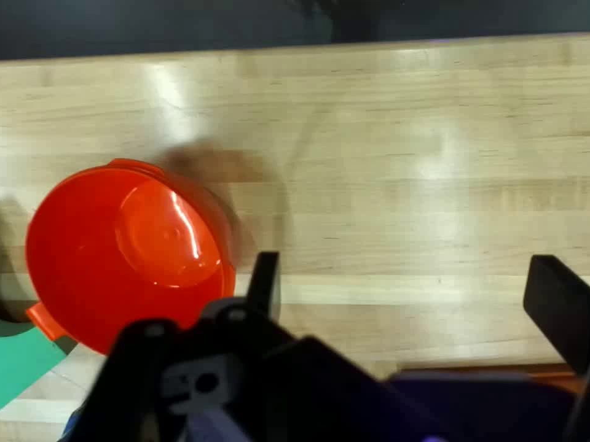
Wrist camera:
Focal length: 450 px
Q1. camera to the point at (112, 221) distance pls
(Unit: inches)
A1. ~14.1 inches.

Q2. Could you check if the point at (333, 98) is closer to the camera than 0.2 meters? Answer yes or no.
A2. No.

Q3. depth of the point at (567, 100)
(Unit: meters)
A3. ~0.300 meters.

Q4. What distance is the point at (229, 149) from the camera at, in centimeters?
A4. ~34.5 centimeters.

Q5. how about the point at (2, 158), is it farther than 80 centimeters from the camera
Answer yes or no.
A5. No.

